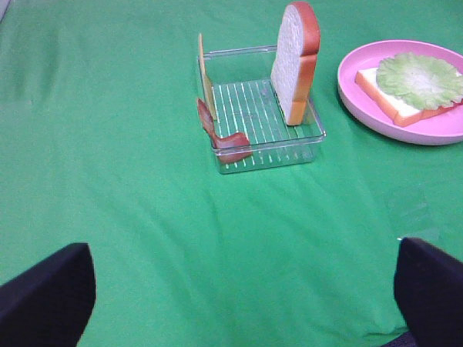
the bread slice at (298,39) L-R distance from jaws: 0.067 meters to the right
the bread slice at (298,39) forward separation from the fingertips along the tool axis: 0.364 meters
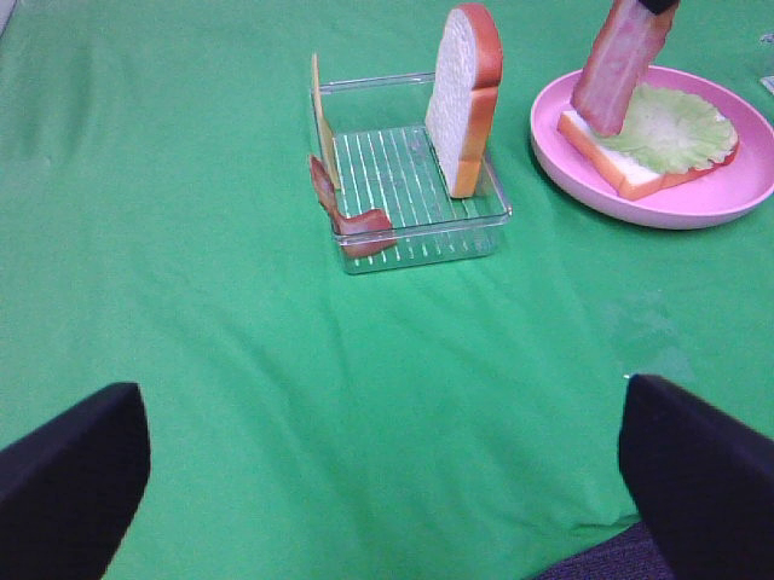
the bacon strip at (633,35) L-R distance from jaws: 0.187 meters to the right
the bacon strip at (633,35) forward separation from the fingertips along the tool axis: 0.368 meters
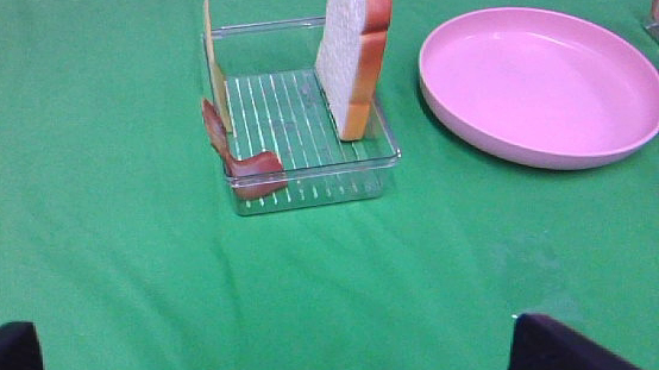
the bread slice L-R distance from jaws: 0.067 meters to the right
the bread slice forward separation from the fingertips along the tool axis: 0.363 meters
